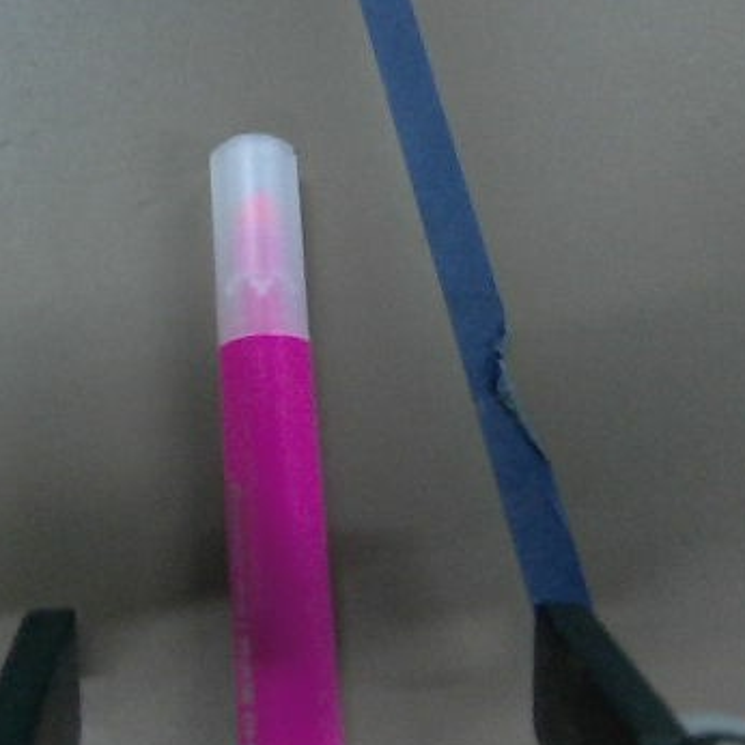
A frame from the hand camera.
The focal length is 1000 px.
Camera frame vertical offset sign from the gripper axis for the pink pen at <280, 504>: Up.
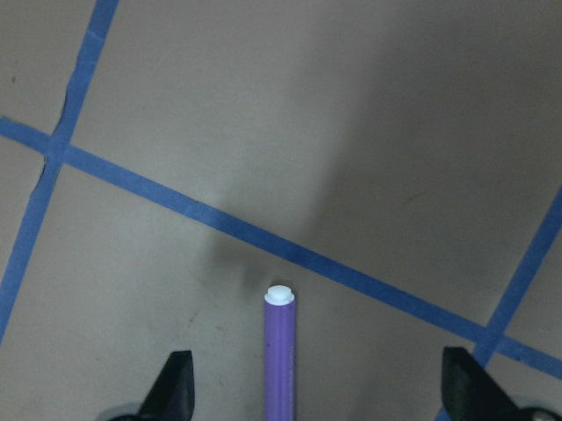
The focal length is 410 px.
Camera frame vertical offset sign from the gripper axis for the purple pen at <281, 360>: Down.
